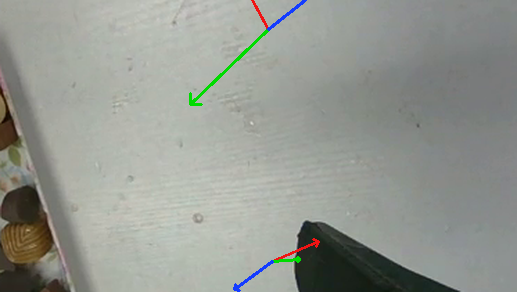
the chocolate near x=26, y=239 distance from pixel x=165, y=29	15 centimetres.
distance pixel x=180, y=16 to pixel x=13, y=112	11 centimetres.
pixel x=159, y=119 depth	34 centimetres.
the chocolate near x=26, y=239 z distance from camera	35 centimetres.
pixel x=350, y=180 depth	34 centimetres.
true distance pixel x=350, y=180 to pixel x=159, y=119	11 centimetres.
